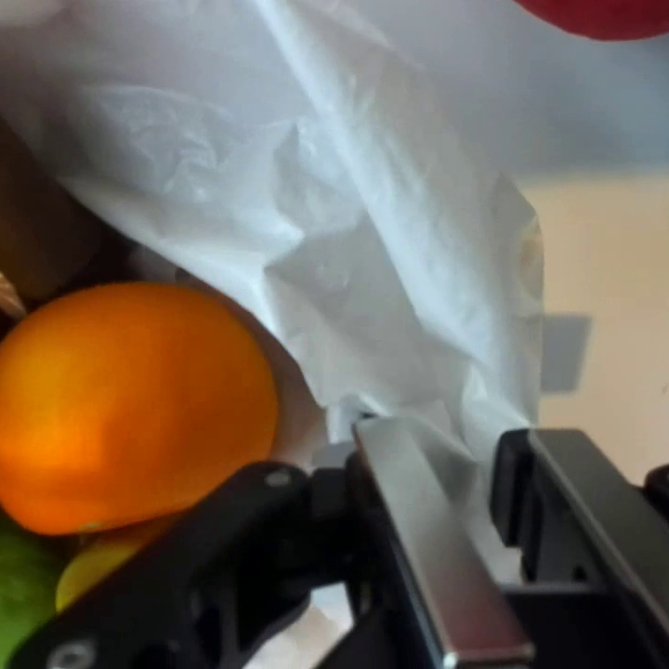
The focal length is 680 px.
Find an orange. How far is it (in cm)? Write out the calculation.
Pixel: (124, 400)
Endpoints: (91, 289), (149, 518)
Apparent size = √((149 - 91)² + (518 - 289)²) = 236 px
Actual size ≈ 5.7 cm
Distance = focal length · actual size / apparent size = 680 · 5.7 / 236 = 16.4 cm
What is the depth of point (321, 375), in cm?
15.5
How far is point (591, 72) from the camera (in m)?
0.189
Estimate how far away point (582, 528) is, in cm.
11.1
